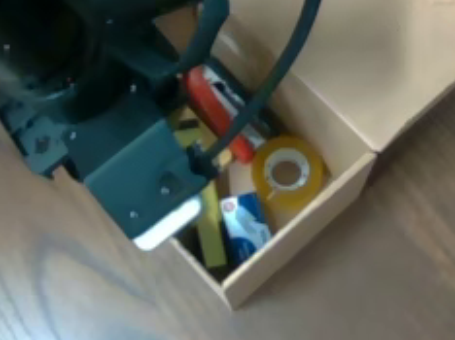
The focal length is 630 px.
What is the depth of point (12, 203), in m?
0.503
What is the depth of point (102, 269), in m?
0.489
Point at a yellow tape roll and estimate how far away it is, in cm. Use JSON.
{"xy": [286, 170], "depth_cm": 50.1}
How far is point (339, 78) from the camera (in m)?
0.424
